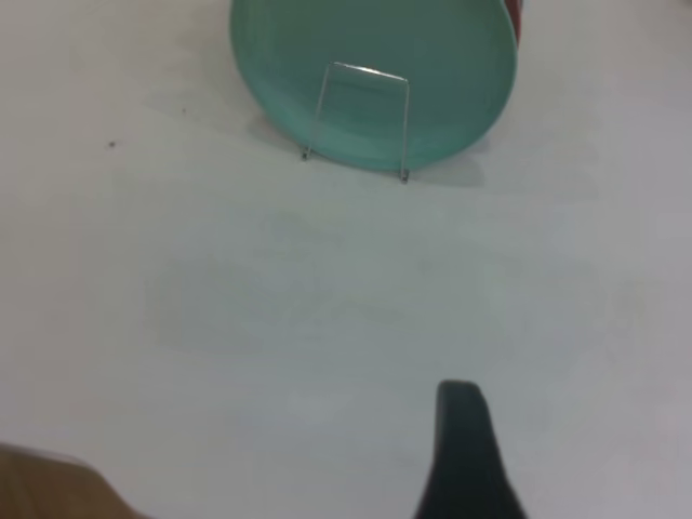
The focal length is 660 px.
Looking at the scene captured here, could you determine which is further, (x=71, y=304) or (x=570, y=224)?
(x=570, y=224)

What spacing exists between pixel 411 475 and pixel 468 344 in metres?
0.103

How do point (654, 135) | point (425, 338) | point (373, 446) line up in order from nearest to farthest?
point (373, 446), point (425, 338), point (654, 135)

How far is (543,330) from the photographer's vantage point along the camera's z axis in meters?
0.483

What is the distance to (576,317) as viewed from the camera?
49.1 cm

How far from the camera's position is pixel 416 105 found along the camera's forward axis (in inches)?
20.65

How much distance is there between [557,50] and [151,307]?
0.452 m

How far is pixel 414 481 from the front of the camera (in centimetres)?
42.0

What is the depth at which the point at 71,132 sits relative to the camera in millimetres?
540

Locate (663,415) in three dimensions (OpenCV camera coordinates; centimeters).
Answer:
(22.2, 10.4, 45.7)

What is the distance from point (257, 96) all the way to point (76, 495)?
319 mm

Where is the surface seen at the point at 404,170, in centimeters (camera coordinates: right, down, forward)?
(5.4, -7.9, 54.6)

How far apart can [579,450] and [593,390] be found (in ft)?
0.150

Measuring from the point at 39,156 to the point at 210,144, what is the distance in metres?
0.133

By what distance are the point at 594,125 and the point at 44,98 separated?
1.561 ft

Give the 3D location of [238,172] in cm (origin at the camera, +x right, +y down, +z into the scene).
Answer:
(-8.3, -7.5, 53.4)

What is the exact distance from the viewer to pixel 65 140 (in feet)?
1.756

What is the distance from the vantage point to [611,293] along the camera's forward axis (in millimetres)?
504

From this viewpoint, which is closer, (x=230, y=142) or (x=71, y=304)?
(x=71, y=304)

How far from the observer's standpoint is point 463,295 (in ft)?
1.615

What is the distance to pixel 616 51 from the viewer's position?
64.6 cm

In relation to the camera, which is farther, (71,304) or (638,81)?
(638,81)

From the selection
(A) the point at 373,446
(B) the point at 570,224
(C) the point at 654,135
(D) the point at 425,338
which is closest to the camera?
(A) the point at 373,446
